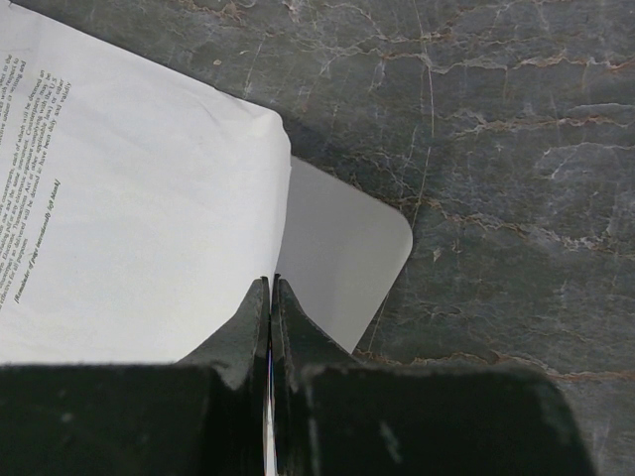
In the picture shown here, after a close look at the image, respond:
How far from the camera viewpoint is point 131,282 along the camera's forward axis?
19.2 centimetres

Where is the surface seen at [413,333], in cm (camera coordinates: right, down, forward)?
(3.6, 3.7, 16.8)

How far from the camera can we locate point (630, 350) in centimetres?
15.4

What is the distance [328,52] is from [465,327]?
119mm

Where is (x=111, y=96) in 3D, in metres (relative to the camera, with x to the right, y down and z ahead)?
(-0.096, -0.066, 0.192)

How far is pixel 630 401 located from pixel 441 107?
0.394 ft

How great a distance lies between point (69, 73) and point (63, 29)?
22 mm

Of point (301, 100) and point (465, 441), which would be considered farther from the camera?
point (301, 100)

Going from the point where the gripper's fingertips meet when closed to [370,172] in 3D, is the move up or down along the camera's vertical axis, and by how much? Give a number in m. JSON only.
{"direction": "up", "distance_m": 0.043}

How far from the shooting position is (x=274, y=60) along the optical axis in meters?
0.18

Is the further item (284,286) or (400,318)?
(400,318)

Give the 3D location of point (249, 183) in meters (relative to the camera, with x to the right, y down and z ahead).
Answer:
(-0.029, -0.023, 0.178)

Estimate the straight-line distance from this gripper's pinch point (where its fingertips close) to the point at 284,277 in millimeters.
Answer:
28

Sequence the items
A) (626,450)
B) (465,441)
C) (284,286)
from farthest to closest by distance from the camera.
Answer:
(626,450), (284,286), (465,441)

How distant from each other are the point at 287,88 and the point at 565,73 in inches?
3.92

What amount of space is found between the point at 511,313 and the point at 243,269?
0.10 meters

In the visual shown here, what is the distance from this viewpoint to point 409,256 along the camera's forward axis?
0.550ft

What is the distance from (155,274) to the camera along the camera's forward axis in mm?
189

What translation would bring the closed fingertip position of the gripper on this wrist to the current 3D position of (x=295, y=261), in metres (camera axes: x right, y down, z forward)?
(0.007, -0.008, 0.027)

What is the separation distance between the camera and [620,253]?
154 mm

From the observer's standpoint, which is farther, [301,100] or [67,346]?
[67,346]

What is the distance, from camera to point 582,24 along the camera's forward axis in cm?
15.4

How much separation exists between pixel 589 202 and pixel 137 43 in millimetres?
195

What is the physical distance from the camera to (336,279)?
17.3 cm

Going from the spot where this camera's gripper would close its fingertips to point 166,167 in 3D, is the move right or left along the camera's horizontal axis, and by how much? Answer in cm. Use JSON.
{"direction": "left", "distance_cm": 5.2}

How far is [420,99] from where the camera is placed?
165mm

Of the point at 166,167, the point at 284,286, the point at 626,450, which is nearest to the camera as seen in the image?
the point at 284,286
